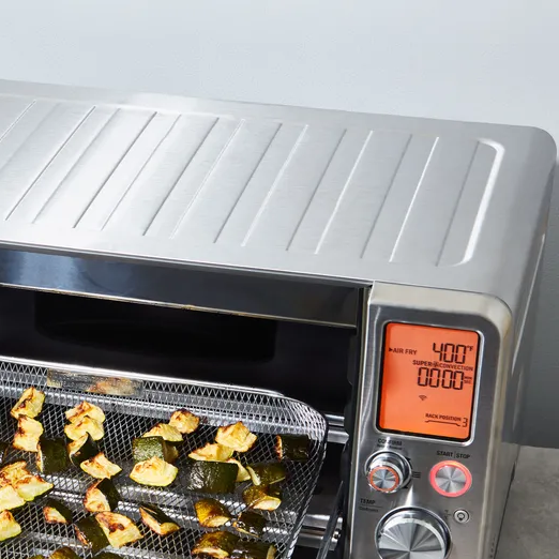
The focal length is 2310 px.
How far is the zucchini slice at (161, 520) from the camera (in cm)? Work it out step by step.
Edges: (139, 506), (172, 534)
Real size: about 3.0 cm
Size in pixels = sqrt((172 - 139)^2 + (534 - 506)^2) = 43 px
Distance = focal length * real size / size in pixels = 2310 * 3.0 / 43 = 161.2 cm
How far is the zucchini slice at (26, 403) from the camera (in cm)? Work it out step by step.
Edges: (36, 388), (15, 419)
Real size: about 2.8 cm
Size in pixels = sqrt((36 - 15)^2 + (419 - 388)^2) = 37 px
Distance = focal length * real size / size in pixels = 2310 * 2.8 / 37 = 174.8 cm
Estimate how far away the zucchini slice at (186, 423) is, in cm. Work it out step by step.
Edges: (171, 414), (196, 429)
Real size: about 2.2 cm
Size in pixels = sqrt((196 - 171)^2 + (429 - 414)^2) = 29 px
Distance = focal length * real size / size in pixels = 2310 * 2.2 / 29 = 175.2 cm
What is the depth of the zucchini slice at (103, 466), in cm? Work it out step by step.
Edges: (79, 466), (121, 470)
Real size: about 3.1 cm
Size in pixels = sqrt((121 - 79)^2 + (470 - 466)^2) = 42 px
Distance = focal length * real size / size in pixels = 2310 * 3.1 / 42 = 170.5 cm
